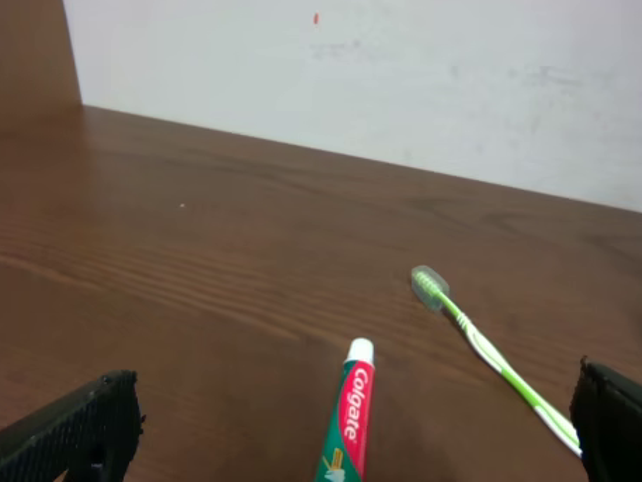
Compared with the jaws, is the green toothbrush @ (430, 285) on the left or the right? Right.
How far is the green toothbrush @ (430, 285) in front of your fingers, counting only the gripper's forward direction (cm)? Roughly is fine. 24 centimeters.
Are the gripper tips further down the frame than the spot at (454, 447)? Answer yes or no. No.
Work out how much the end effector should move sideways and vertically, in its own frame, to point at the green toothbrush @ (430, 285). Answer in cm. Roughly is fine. Right: 7 centimeters, down: 13 centimeters.
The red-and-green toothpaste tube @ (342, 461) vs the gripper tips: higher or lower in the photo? Lower.
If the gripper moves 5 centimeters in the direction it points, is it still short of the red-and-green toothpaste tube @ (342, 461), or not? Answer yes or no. Yes.
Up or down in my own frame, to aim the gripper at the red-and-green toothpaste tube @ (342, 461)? Down.
